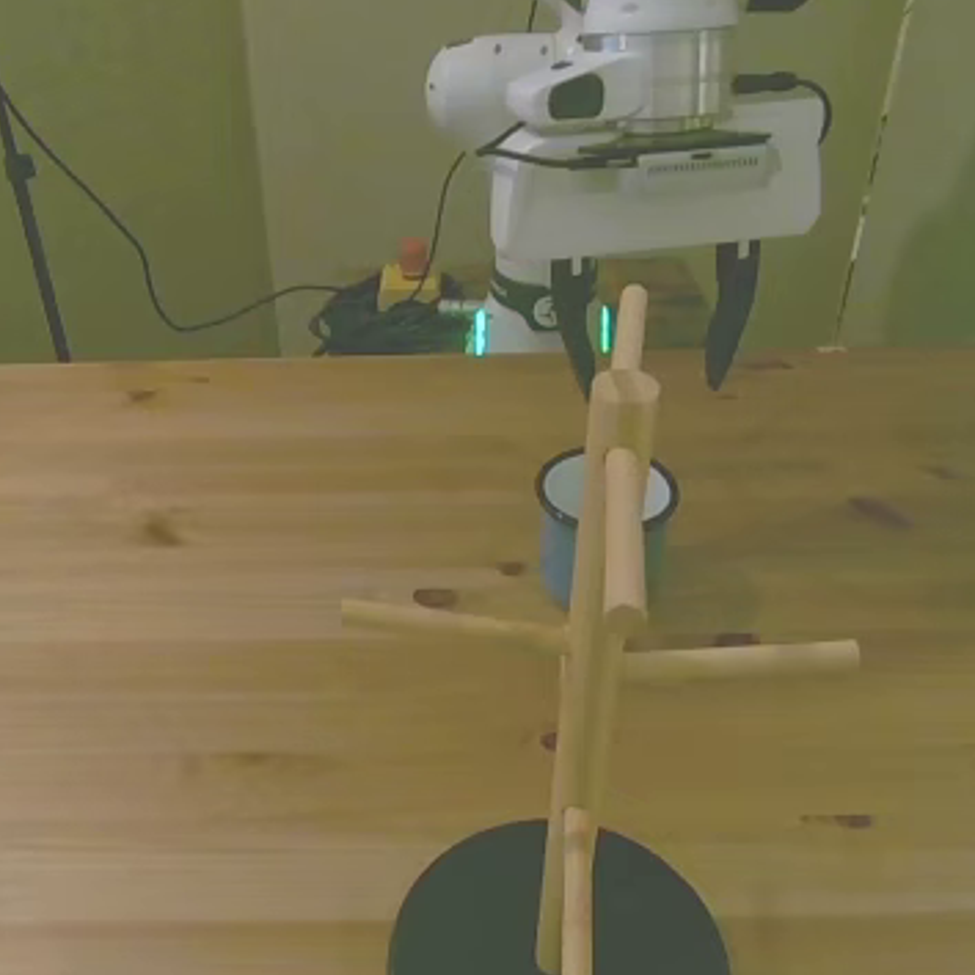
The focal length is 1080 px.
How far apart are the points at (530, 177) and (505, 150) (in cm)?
2.3
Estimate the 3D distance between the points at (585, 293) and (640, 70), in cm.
13.3
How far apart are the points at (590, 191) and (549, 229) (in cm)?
3.2
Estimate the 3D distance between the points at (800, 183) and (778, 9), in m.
0.12
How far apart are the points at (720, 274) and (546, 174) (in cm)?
12.9
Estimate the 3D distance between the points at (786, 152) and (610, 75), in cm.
12.4
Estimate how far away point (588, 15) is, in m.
0.60
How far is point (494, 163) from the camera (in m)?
0.64
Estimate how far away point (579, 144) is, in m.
0.60
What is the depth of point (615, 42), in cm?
58.5
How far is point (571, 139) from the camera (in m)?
0.60
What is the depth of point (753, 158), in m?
0.63
